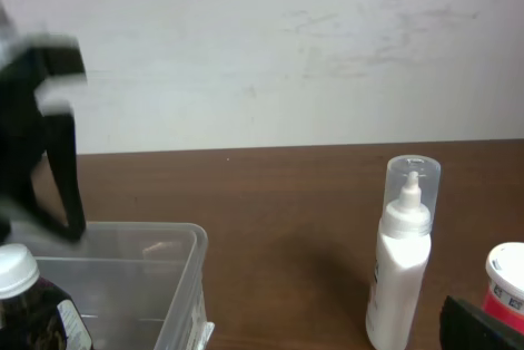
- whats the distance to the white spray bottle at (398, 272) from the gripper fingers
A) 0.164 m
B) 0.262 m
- A
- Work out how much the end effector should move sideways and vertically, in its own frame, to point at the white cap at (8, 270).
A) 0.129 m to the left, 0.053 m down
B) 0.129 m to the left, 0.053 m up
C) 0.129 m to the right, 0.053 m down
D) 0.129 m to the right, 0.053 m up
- A
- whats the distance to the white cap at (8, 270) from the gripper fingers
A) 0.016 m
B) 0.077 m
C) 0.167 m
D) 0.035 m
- C
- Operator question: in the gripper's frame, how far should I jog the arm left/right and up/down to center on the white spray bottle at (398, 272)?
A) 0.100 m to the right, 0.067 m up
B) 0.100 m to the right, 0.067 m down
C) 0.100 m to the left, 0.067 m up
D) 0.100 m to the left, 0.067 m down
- B
